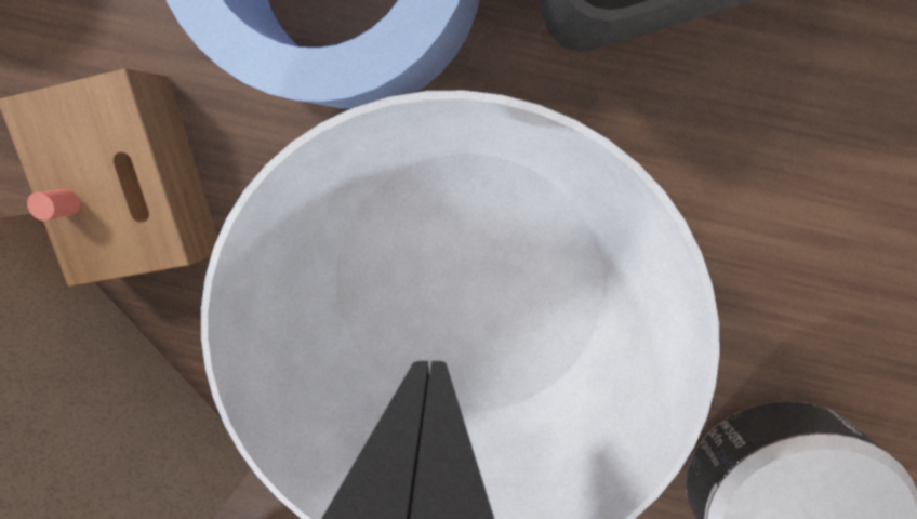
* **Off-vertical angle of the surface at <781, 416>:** 0°
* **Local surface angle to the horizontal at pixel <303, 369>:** 74°
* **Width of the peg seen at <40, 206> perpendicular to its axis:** 1.1 cm
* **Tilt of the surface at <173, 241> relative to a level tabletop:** 1°
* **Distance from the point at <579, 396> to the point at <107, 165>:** 22.4 cm
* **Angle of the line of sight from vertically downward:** 15°
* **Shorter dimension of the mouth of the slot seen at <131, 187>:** 0.9 cm
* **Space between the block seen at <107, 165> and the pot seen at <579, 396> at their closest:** 4.5 cm
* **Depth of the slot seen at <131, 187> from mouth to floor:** 1.1 cm
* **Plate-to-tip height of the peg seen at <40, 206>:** 1.3 cm
